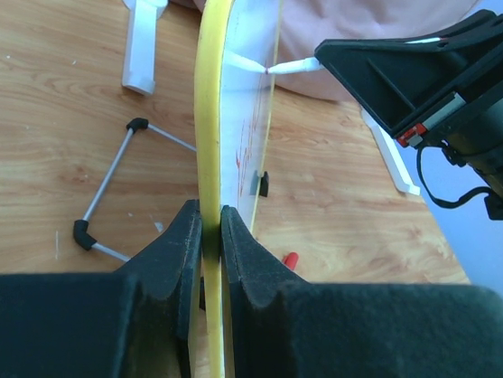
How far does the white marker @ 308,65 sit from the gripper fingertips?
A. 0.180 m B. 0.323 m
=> A.
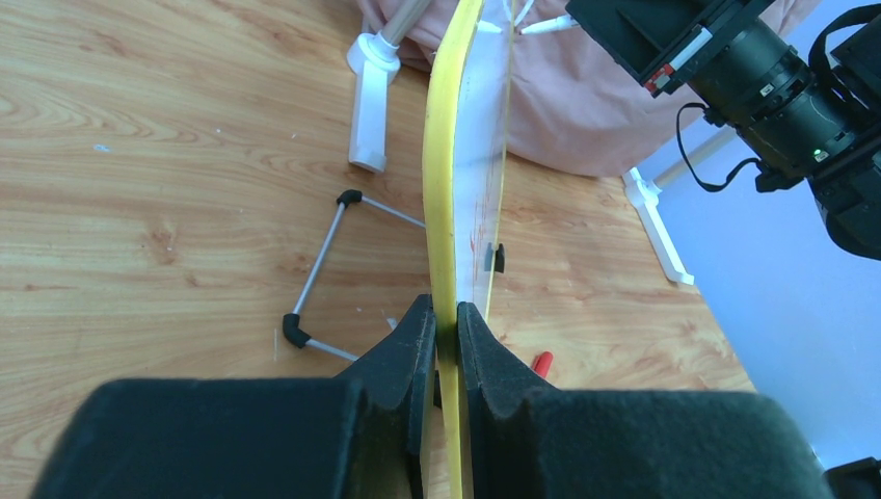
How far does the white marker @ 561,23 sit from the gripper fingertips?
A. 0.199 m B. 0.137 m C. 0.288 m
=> C.
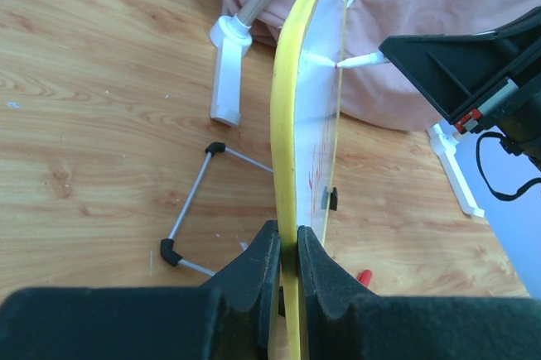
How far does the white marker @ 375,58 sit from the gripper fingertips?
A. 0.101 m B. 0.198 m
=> B.
